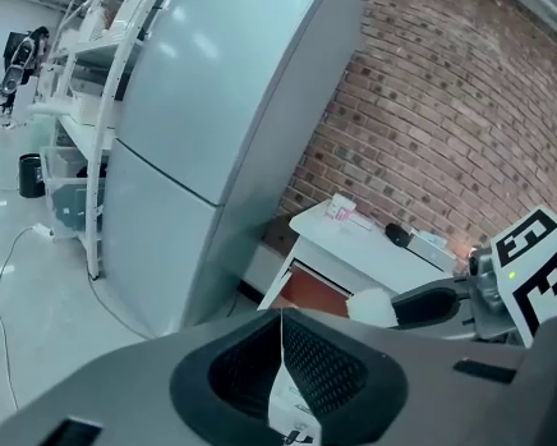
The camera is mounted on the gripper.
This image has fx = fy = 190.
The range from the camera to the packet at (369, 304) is 17 cm.
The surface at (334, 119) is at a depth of 83 cm.
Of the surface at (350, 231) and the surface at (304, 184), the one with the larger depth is the surface at (304, 184).
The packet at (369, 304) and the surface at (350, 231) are 37 cm apart.
